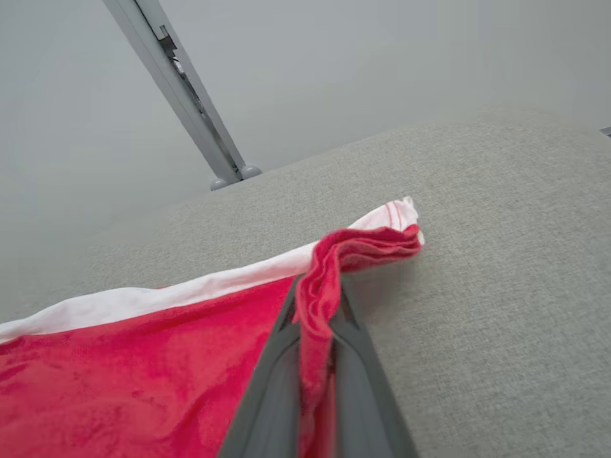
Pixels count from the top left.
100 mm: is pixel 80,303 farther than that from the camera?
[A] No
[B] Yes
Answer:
B
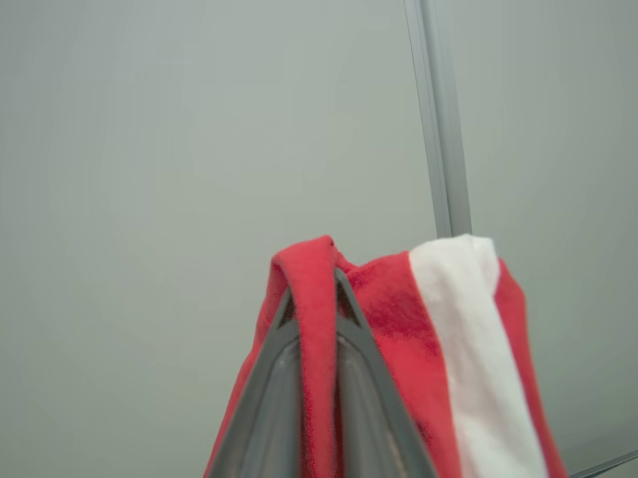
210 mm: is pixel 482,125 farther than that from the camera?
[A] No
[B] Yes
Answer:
B
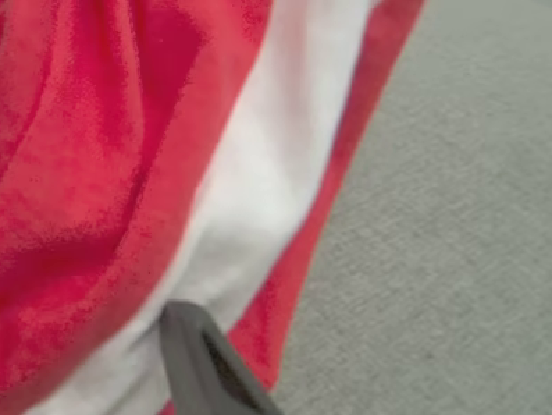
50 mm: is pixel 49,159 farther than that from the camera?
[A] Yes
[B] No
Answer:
A
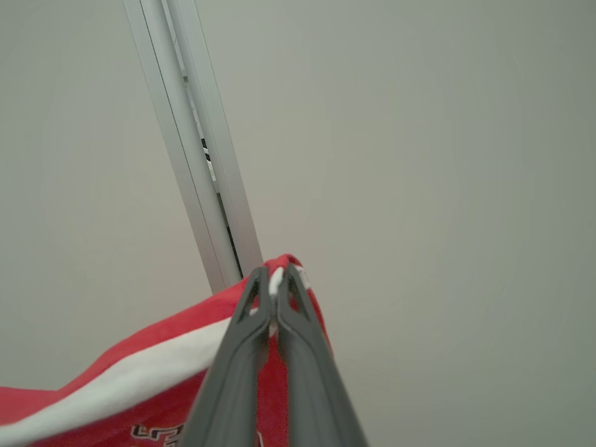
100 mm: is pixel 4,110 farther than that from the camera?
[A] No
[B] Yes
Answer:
B
